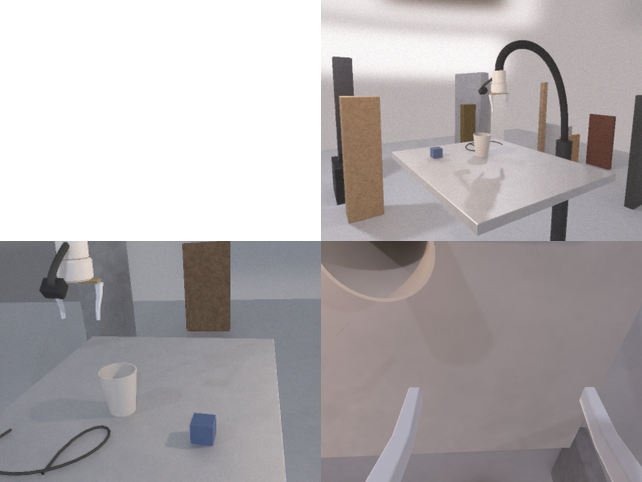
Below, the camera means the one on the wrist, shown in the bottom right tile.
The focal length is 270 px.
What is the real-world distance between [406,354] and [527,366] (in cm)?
17.7

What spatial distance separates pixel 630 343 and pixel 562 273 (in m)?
1.573

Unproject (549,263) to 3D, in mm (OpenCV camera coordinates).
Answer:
(76, -108, 298)

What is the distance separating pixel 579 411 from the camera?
0.500 metres

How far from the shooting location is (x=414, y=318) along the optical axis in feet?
1.114

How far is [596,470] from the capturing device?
2015mm

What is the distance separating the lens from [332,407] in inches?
17.75

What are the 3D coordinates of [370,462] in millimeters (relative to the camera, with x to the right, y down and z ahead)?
(-992, 912, 2491)

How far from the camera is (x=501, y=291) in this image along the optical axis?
319 millimetres

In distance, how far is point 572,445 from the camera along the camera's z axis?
225.7 centimetres

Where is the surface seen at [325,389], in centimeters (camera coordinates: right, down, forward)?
(-23.7, 4.2, 42.1)

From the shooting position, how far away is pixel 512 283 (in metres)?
0.312

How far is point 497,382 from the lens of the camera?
1.414 feet

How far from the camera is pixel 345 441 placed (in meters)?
0.526

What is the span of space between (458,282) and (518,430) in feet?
1.093

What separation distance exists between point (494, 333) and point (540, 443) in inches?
12.46
